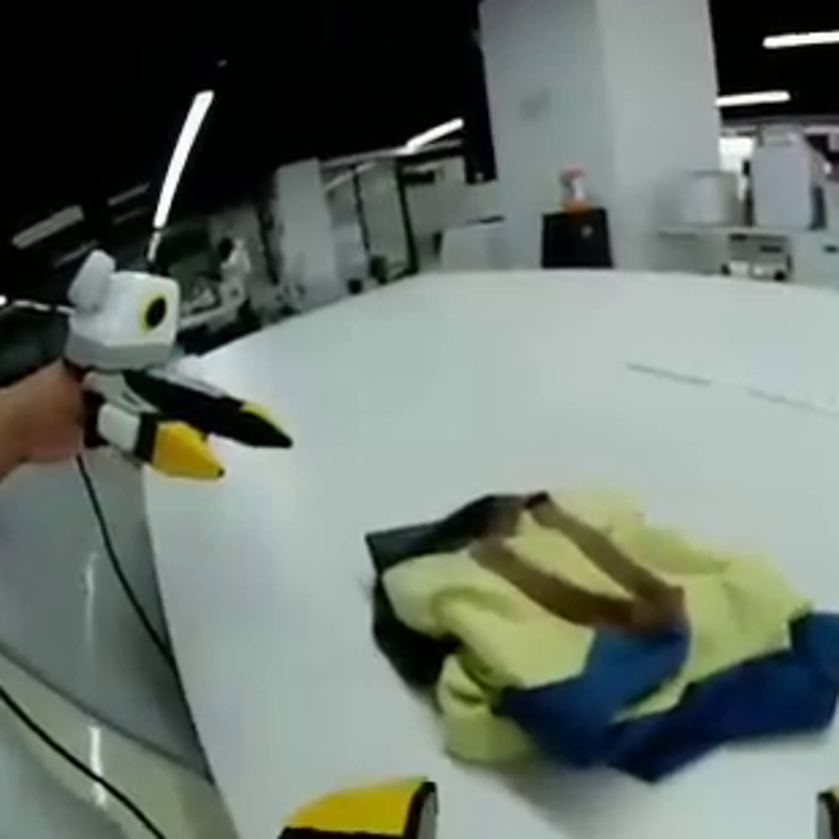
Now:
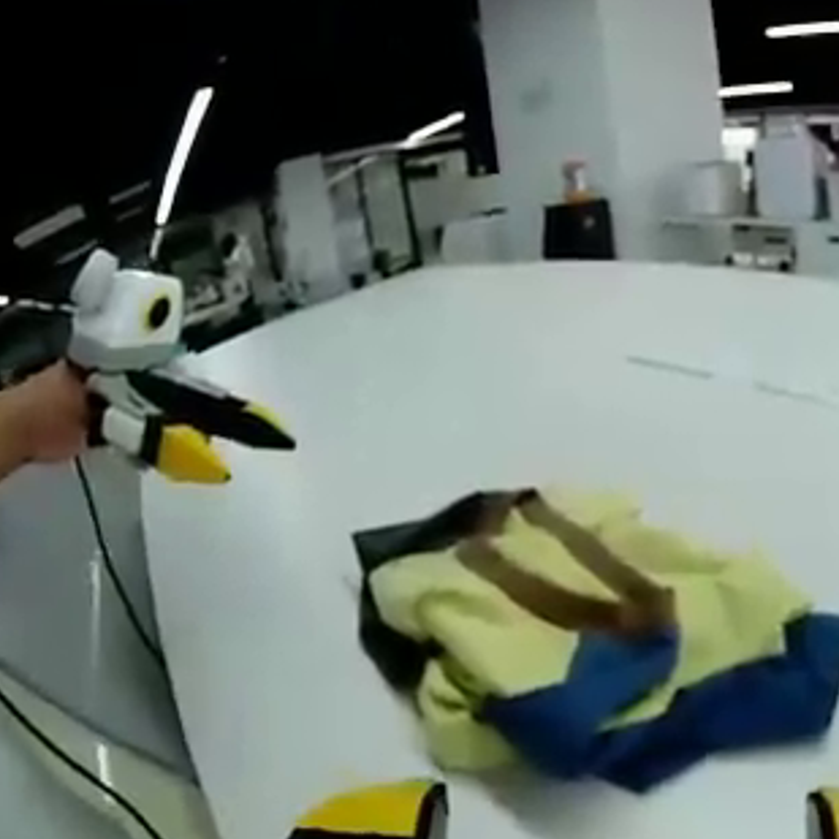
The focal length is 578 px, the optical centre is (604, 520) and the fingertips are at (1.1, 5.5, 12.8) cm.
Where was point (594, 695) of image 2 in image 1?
[608, 688]
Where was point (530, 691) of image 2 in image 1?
[548, 683]
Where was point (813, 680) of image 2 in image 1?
[816, 675]
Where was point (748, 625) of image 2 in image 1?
[752, 622]
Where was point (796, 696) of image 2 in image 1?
[801, 690]
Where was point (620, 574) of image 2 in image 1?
[632, 573]
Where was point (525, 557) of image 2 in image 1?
[540, 558]
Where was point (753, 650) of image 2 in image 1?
[759, 646]
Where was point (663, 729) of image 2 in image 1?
[675, 720]
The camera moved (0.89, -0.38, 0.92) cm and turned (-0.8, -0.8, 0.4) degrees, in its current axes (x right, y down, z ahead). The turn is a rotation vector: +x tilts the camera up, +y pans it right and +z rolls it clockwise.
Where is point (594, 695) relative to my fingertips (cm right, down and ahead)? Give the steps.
Match in image 1: (608, 688)
Lens distortion: small
Without the rotation = (608, 688) rotated by (0.8, 0.8, -0.4) degrees = (617, 679)
Shift in x = 617 − 594 = 23 px
Pixels from centre = 617 − 604 = 13 px
Depth = (focal length × move right − pixels from centre × move ahead) / shift = (578 × 0.89 − 13 × 0.92) / 23 = (514.42 − 11.96) / 23 = 502.46 / 23 = 21.8 cm
Right of the camera ≈ -0.4 cm
Down from the camera ≈ 6.8 cm
From the fingertips = (right, down, depth) − fingertips = (-0.4, 6.8, 21.8) − (1.1, 5.5, 12.8) = (-1.5, 1.3, 9.0) cm
Between the fingers? no
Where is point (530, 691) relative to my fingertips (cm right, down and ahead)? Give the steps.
Match in image 1: (548, 683)
Lens distortion: small
Without the rotation = (548, 683) rotated by (0.8, 0.8, -0.4) degrees = (557, 674)
Shift in x = 557 − 530 = 27 px
Pixels from centre = 557 − 604 = -47 px
Depth = (focal length × move right − pixels from centre × move ahead) / shift = (578 × 0.89 − (-47) × 0.92) / 27 = (514.42 − (-43.24)) / 27 = 557.66 / 27 = 20.7 cm
Right of the camera ≈ -2.7 cm
Down from the camera ≈ 6.3 cm
From the fingertips = (right, down, depth) − fingertips = (-2.7, 6.3, 20.7) − (1.1, 5.5, 12.8) = (-3.8, 0.8, 7.9) cm
Between the fingers? no
